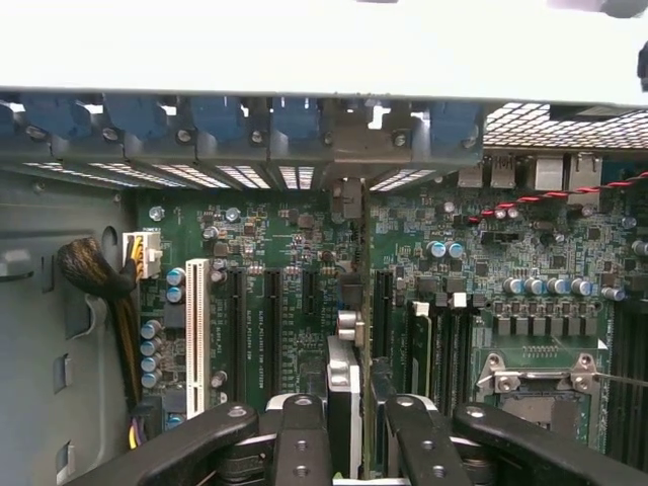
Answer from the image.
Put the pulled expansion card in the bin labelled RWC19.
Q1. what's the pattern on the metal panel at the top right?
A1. A mesh of small holes

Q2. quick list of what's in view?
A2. An open computer case with a green motherboard, expansion slots, a processor socket, capacitors, a bundled power cable, a red and black wire, blue slot clips and black gripper fingers.

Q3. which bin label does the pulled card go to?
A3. RWC19

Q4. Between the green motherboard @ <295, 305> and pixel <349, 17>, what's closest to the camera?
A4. pixel <349, 17>

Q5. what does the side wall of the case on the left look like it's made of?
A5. It looks like grey sheet metal.

